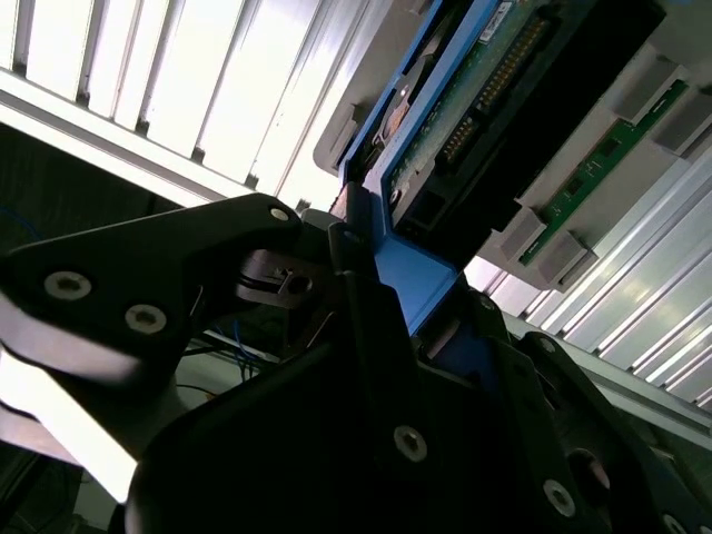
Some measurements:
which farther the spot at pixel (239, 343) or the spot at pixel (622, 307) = spot at pixel (239, 343)
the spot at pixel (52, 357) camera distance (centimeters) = 6.5
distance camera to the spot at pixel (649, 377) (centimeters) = 38.7
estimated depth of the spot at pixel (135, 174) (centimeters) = 31.1
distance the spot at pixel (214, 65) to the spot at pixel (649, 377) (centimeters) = 43.1
